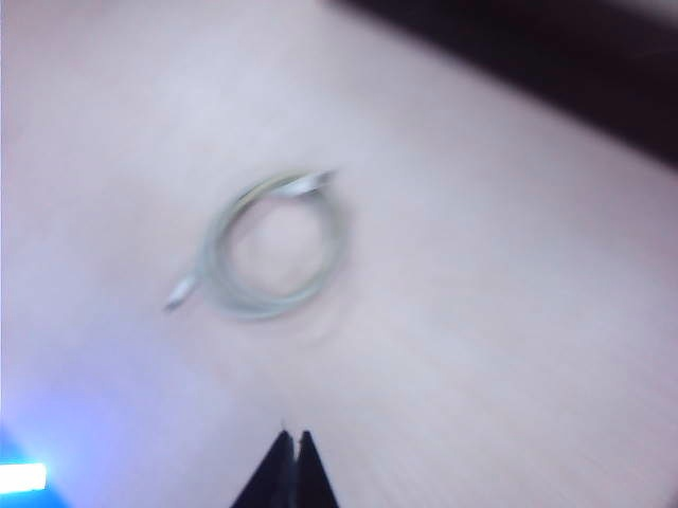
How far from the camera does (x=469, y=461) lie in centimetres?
21.5

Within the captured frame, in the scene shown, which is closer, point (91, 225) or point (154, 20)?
point (91, 225)

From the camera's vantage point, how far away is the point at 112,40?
0.334 m

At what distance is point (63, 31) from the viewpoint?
0.347 metres

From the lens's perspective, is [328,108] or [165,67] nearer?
[328,108]

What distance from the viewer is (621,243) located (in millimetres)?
228

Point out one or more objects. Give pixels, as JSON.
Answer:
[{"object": "ring", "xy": [273, 245]}]

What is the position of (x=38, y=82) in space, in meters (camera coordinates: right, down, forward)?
(-0.213, -0.119, 0.336)

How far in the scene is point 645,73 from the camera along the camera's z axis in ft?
0.698

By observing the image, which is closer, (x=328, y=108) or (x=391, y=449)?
(x=391, y=449)

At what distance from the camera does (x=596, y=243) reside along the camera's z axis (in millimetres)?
230

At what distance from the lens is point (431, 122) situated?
0.876 ft

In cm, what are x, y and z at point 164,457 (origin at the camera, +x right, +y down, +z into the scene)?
(-9.0, 10.3, 24.3)

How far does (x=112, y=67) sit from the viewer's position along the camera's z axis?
0.326 metres

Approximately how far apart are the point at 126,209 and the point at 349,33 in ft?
0.564

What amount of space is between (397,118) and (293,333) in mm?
133

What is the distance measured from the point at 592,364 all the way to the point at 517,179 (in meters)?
0.096

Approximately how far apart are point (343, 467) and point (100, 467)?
0.418 ft
